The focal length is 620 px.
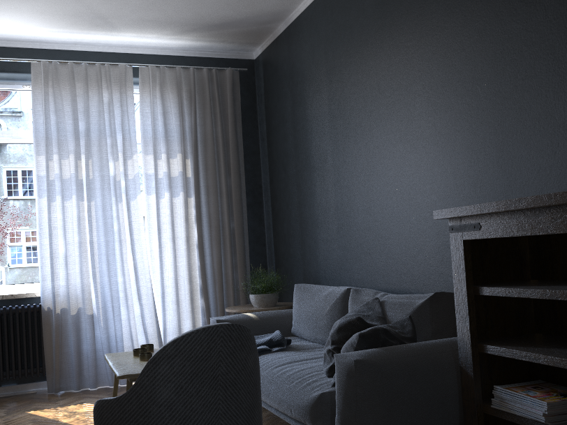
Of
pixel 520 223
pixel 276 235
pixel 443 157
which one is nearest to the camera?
pixel 520 223

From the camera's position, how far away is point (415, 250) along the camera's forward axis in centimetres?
361

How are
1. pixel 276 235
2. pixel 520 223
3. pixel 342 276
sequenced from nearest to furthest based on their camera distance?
pixel 520 223 → pixel 342 276 → pixel 276 235

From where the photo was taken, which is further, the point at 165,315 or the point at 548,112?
the point at 165,315

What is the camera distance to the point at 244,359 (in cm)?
214

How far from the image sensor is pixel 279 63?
217 inches

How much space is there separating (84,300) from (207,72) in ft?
7.55

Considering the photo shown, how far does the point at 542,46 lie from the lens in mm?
2659

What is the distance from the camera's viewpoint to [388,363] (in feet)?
8.26

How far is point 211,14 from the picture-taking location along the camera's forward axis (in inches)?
199

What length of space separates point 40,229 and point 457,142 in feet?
11.5

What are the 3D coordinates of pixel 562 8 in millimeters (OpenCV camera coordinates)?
(1135, -829, 2555)

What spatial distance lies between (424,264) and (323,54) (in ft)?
6.32

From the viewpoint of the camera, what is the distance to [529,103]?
8.99 feet

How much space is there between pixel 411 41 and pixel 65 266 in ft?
10.9

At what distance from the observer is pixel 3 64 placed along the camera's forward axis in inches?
208

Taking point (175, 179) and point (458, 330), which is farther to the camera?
point (175, 179)

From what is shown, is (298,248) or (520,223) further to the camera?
(298,248)

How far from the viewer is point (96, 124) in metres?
5.36

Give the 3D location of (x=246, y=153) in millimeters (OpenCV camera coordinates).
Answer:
(-362, -574, 6009)

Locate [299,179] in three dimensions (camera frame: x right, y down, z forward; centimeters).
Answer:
(13, -27, 519)

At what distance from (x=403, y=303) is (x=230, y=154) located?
3.01 meters

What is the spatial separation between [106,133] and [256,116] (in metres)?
1.48
